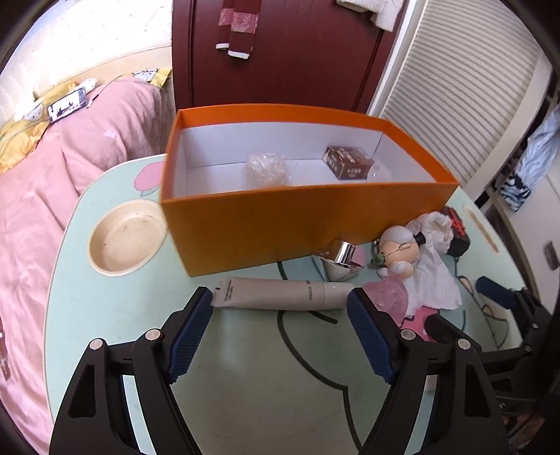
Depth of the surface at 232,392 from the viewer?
Its depth is about 0.092 m.
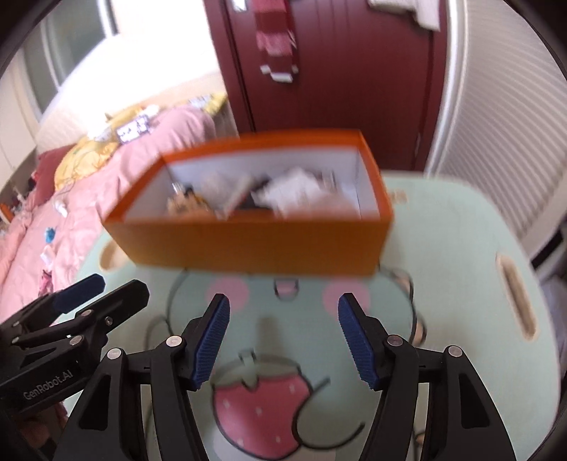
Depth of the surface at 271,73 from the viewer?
Its depth is about 0.515 m.
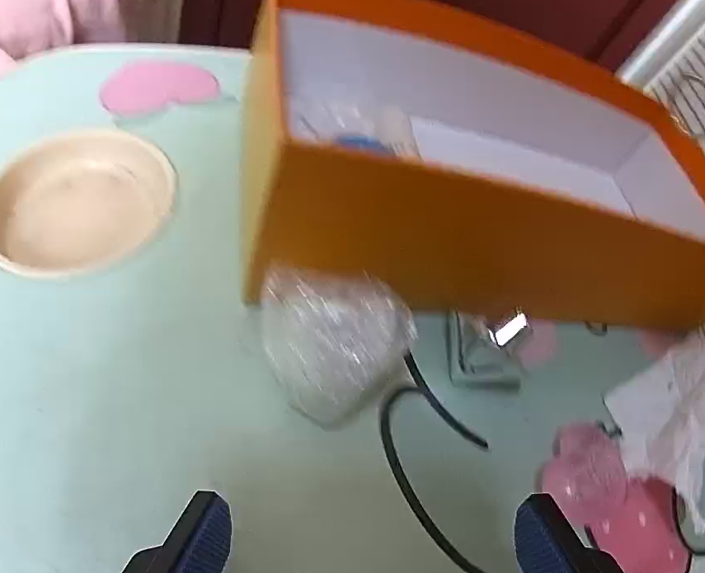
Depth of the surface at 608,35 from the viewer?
Its depth is about 0.786 m.
